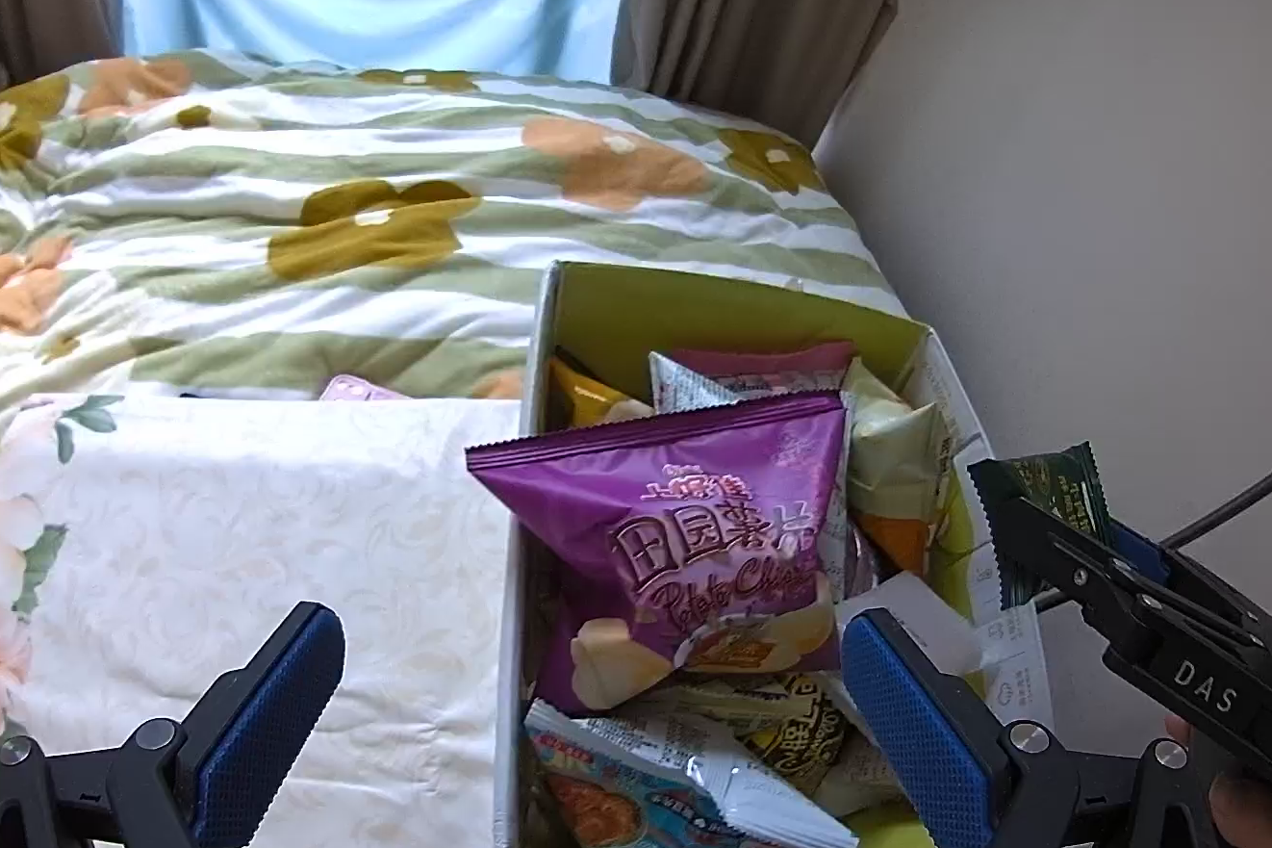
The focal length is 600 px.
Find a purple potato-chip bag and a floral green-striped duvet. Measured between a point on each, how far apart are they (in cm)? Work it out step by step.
Purple potato-chip bag: at (678, 527), depth ~ 18.8 cm
Floral green-striped duvet: at (218, 223), depth ~ 69.1 cm
Gap across the image ~ 66.2 cm
Depth gap = 69.1 - 18.8 = 50.3 cm
Straight-line distance = sqrt(gap across the image**2 + depth gap**2) = sqrt(66.2**2 + 50.3**2) = 83.1 cm
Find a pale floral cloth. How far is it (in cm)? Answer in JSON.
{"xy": [149, 536], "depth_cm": 29.1}
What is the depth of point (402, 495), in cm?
35.0
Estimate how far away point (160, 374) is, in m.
0.55
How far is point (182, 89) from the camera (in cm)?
79.3
